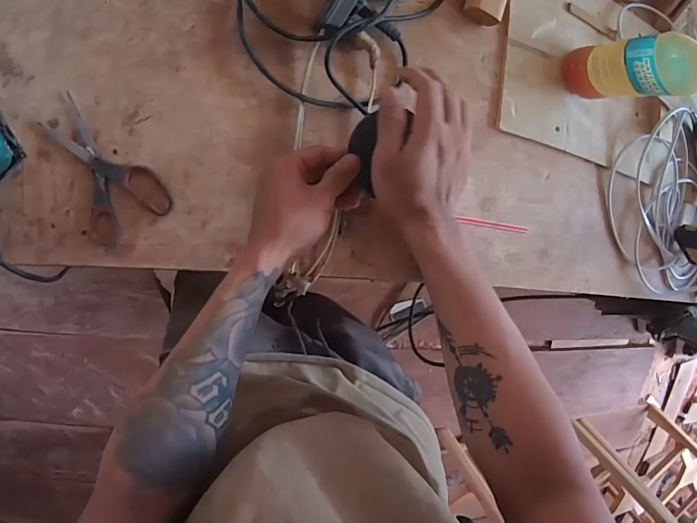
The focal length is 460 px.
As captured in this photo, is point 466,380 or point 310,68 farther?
point 310,68

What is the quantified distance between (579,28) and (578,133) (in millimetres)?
167

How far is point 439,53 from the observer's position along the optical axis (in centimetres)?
53.0

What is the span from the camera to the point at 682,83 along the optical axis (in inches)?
15.72

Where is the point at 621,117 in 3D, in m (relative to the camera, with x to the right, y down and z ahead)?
(0.431, -0.237, 0.612)

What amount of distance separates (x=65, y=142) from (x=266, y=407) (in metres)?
0.37

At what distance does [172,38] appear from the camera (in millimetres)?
451

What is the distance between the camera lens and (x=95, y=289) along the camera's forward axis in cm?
115.9

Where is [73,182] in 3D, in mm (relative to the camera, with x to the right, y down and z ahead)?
(-315, -98, 457)

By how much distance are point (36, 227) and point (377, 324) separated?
1061mm

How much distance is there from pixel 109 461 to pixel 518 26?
0.69 m

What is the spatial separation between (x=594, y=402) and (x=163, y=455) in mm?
1921

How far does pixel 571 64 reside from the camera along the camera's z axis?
56.0 centimetres

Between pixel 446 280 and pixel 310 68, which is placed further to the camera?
pixel 310 68

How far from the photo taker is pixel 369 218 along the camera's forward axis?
0.56 meters

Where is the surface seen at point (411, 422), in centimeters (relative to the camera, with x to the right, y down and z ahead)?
(7.5, 18.8, 51.6)

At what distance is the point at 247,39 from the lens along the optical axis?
46.3cm

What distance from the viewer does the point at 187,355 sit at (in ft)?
1.17

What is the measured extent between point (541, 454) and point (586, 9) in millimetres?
628

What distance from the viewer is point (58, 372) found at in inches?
46.57
